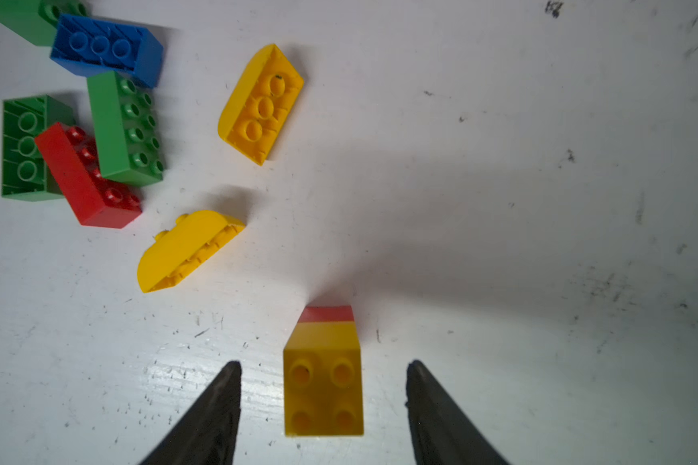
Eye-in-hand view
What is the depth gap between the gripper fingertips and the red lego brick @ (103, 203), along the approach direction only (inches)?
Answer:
3.5 in.
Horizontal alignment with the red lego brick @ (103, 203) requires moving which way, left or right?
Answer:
Left.
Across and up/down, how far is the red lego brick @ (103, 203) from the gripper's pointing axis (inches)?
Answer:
Left: 5.4 in, up: 0.9 in.
